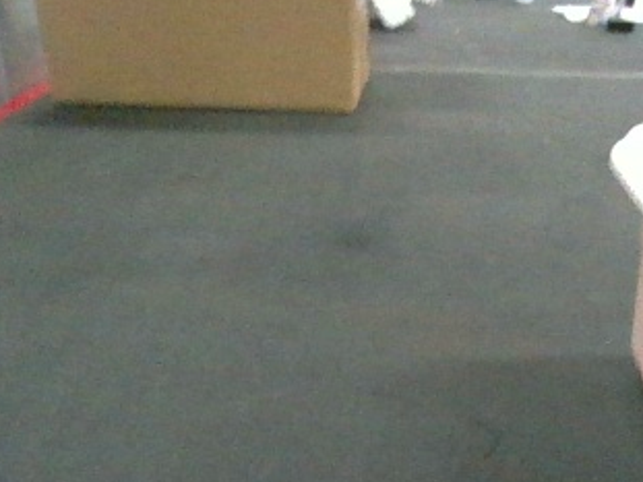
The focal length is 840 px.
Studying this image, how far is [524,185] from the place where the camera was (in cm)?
95.9

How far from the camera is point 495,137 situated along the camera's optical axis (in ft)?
3.767

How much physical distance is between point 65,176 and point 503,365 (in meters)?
0.620

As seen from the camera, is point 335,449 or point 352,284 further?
point 352,284

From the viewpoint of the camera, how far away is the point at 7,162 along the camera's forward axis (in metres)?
1.057

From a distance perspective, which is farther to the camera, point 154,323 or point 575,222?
point 575,222

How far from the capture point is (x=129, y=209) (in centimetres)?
89.1

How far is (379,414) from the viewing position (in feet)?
1.708

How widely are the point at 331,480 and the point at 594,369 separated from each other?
0.713ft

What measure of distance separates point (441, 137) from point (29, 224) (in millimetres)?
552

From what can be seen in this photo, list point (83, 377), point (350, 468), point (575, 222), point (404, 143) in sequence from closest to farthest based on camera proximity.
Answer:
point (350, 468) < point (83, 377) < point (575, 222) < point (404, 143)

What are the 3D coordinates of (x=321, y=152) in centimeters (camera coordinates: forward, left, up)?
(108.4, -0.1, 11.0)

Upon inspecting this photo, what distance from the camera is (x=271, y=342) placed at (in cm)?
61.6

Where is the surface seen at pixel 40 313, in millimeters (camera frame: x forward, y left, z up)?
(671, 222, -59)

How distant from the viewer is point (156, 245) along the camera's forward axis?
0.802 metres

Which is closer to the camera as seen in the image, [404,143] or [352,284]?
[352,284]

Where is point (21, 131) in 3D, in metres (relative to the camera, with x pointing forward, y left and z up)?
(1.199, 0.411, 0.147)

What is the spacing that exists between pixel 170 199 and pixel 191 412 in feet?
1.413

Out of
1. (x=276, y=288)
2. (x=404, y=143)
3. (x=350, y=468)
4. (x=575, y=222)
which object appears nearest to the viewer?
(x=350, y=468)

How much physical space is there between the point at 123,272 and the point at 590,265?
41.3 centimetres

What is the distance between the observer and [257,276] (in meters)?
0.730

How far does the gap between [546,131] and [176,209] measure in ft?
1.853

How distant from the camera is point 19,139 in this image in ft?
3.778
